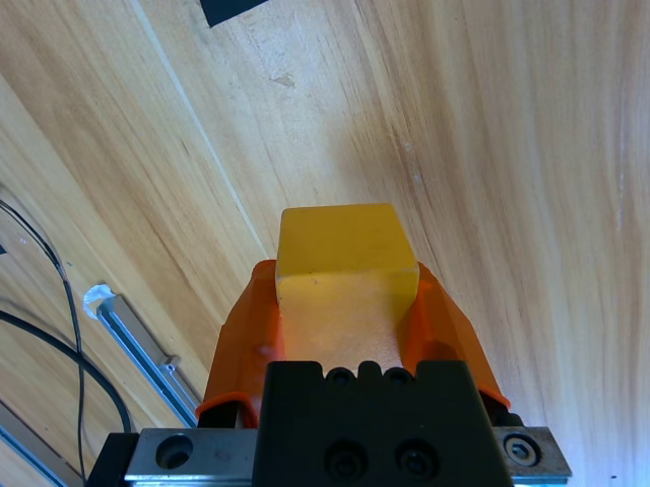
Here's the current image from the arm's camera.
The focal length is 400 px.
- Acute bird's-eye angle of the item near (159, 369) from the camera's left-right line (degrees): 69 deg
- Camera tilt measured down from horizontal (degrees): 61 deg
